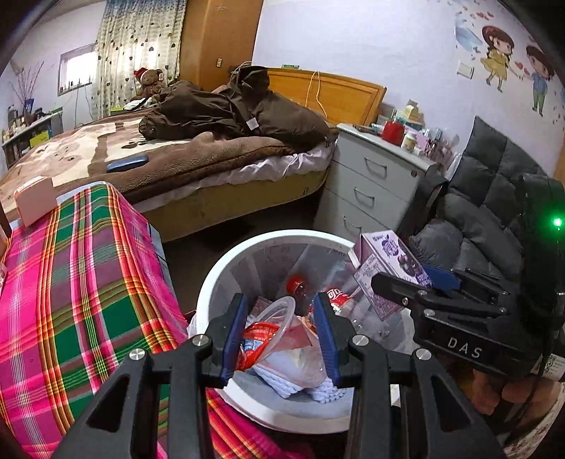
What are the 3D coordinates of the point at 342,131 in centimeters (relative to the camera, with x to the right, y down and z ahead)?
(24.5, -43.7, 73.9)

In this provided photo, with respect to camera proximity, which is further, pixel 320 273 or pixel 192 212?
pixel 192 212

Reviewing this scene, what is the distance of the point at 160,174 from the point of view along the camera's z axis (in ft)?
1.561

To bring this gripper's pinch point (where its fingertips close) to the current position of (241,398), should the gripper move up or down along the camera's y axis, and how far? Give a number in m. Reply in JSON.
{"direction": "down", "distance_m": 0.079}

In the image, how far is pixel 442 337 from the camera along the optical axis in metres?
0.076

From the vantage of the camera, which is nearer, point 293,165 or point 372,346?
point 372,346

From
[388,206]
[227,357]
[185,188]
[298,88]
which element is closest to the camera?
[227,357]

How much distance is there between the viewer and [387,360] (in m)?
0.065

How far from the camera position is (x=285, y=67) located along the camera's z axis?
124.1 centimetres

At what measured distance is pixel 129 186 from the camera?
1.410 feet

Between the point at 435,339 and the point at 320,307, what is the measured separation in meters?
0.064

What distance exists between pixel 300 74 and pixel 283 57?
38.2 cm

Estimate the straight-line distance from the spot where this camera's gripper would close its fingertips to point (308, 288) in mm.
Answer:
198

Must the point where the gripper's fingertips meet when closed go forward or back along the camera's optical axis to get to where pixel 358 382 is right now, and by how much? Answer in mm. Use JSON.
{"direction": "back", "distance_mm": 69}

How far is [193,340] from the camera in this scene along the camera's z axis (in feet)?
0.248

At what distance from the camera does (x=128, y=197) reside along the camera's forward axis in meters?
0.430

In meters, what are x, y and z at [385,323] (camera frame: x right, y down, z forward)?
(0.133, 0.099, 0.239)

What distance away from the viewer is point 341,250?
28.4 centimetres

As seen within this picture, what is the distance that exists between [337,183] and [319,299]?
83.6 cm

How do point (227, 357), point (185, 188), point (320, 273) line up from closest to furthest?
point (227, 357) < point (320, 273) < point (185, 188)

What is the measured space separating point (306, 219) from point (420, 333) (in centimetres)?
110.4

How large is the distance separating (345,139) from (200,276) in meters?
0.770

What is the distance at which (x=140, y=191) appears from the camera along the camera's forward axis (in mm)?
449

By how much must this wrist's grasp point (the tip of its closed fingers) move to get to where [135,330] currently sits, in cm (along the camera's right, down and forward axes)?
(-12.8, 4.2, 2.2)

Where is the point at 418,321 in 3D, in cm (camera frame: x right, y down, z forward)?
(7.1, 3.9, 9.0)

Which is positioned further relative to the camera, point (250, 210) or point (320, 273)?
point (250, 210)

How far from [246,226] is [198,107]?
596 mm
